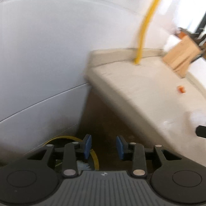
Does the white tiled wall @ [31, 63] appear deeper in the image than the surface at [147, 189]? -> yes
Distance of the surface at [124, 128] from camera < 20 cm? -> no
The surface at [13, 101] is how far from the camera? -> 20.0 cm from the camera.
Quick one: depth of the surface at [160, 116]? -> Maybe 25.0 cm.
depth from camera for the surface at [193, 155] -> 20.3 cm from the camera.
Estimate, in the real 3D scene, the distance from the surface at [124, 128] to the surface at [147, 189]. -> I get 27.8 cm.
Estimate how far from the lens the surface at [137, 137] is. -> Roughly 28.5 cm.
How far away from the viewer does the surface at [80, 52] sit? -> The camera is 25.6 cm from the surface at [80, 52].
